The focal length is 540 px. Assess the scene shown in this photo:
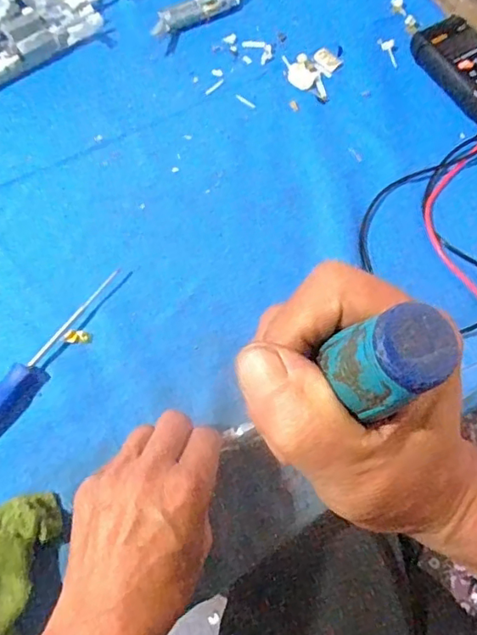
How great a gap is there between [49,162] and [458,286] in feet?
1.184

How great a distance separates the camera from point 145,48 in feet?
1.742

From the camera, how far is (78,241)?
45.5 centimetres

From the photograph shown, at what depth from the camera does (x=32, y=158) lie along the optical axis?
1.576ft

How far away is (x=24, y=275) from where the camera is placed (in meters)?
0.443

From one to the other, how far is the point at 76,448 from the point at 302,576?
0.646 feet

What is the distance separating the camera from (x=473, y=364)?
0.416 meters

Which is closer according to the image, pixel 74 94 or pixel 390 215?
pixel 390 215

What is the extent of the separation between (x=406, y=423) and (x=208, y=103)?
16.07 inches

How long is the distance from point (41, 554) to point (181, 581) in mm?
110

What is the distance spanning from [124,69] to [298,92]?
16.6cm

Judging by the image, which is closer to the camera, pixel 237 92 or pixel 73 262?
pixel 73 262

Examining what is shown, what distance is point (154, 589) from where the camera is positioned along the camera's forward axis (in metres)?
0.283

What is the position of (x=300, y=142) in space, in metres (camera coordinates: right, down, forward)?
(0.056, -0.157, 0.488)

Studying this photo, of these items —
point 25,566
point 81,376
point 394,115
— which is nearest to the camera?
point 25,566

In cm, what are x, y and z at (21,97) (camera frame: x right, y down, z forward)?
(-19.6, -19.8, 50.2)

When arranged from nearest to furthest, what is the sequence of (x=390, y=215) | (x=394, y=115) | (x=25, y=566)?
(x=25, y=566), (x=390, y=215), (x=394, y=115)

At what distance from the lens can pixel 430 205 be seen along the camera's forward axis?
1.523 feet

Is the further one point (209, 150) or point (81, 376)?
point (209, 150)

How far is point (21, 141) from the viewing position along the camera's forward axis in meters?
0.487

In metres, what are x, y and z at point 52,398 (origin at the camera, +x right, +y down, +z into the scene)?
(-0.137, 0.059, 0.403)

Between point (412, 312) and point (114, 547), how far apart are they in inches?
8.69

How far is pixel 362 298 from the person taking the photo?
0.178 m
